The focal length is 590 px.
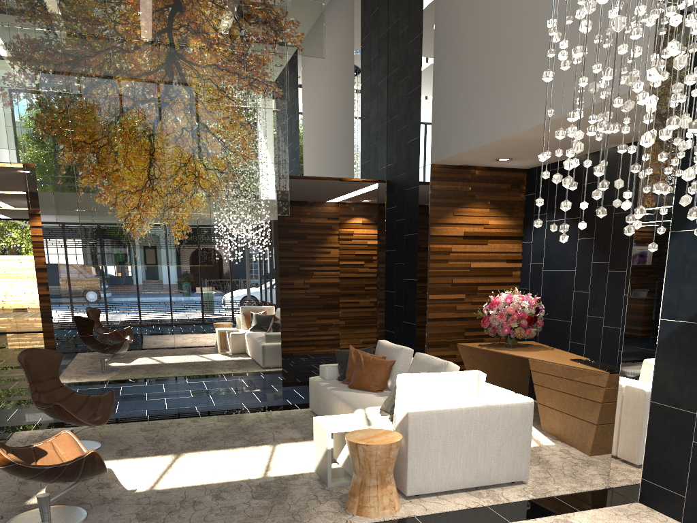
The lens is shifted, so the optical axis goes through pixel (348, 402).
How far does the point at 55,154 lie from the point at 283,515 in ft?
15.1

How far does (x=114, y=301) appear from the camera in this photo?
23.9ft

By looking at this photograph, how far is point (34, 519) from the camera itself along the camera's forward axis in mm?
3898

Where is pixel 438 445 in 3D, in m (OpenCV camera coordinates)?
(0.64, 0.31, 4.19)

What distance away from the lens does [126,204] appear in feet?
20.6

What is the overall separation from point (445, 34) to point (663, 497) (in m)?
5.22

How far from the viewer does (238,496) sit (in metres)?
4.31

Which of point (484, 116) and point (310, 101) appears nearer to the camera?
point (484, 116)

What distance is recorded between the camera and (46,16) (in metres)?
5.71

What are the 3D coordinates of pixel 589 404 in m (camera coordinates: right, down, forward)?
(2.16, 0.02, 5.27)

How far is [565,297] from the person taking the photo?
21.9ft

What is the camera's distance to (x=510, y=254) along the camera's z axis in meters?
7.36

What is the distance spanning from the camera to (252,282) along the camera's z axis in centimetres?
778

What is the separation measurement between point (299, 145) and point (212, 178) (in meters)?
1.64

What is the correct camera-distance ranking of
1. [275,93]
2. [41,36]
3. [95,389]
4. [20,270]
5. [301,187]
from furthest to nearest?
1. [20,270]
2. [301,187]
3. [95,389]
4. [275,93]
5. [41,36]

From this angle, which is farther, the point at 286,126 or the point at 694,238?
the point at 286,126

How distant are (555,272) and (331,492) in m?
4.14

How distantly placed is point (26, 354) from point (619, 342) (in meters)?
5.71

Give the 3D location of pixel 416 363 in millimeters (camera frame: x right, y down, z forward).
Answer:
(632, -356, 5421)

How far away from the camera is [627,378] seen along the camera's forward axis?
13.8 feet

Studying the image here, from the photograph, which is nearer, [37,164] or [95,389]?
[37,164]

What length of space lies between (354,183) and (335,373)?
3409mm

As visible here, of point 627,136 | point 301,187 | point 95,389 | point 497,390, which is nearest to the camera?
point 497,390
